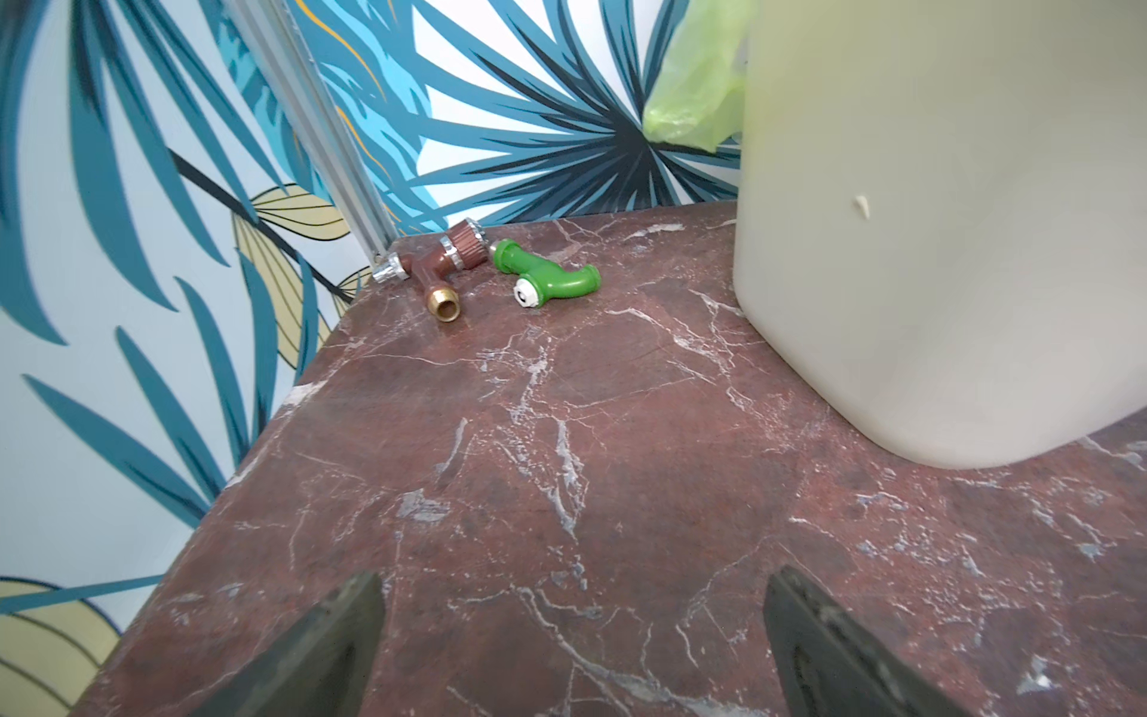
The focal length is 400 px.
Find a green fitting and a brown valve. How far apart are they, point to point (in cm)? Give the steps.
Green fitting: at (546, 281), depth ≈ 31.8 cm
Brown valve: at (439, 266), depth ≈ 36.1 cm
Offset across the image ≈ 10.1 cm
Depth offset = 36.1 − 31.8 = 4.3 cm
Total distance = √(offset across the image² + depth offset²) = √(10.1² + 4.3²) = 11.0 cm
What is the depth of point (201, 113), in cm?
31.2
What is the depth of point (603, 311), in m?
0.313
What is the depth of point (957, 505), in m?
0.182
